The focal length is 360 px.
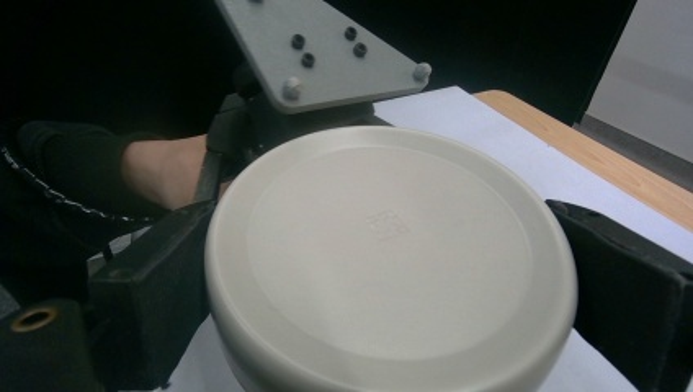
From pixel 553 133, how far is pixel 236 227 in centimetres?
53.5

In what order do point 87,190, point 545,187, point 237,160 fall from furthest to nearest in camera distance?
point 545,187
point 87,190
point 237,160

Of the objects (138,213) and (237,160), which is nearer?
(237,160)

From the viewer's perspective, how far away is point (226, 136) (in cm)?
14.8

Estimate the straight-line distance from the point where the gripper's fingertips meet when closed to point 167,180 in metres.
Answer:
0.153

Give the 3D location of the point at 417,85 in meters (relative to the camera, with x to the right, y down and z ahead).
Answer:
(0.026, -0.040, 0.131)

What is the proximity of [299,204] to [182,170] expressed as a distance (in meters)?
0.152

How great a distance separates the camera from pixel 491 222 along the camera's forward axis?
3.07 inches

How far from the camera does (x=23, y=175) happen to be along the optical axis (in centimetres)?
23.1

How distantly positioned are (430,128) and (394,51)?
37.3cm

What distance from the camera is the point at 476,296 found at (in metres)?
0.067

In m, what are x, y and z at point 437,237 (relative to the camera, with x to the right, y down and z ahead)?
(0.019, 0.009, 0.075)

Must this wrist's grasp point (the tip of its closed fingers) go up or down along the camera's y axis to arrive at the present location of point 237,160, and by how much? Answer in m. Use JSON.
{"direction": "up", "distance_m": 0.022}

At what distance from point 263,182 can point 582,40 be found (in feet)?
4.631

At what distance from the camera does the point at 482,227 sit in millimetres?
77

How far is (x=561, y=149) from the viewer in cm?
46.6

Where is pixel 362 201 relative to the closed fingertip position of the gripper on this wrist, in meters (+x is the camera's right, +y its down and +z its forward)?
(-0.005, -0.005, -0.032)

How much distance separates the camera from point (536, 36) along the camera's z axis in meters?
1.167

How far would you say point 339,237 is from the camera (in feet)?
0.244

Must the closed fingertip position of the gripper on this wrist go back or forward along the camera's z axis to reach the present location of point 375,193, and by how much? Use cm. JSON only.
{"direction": "back", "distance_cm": 3.0}

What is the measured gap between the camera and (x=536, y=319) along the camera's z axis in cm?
6.3

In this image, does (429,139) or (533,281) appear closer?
(533,281)

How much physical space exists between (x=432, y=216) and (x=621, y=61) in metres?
2.163

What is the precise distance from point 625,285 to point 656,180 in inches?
18.78

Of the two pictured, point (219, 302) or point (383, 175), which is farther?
point (383, 175)

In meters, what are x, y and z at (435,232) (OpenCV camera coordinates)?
(0.019, 0.008, 0.076)

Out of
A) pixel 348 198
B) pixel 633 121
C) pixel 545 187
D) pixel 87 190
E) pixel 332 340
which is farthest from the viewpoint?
pixel 633 121
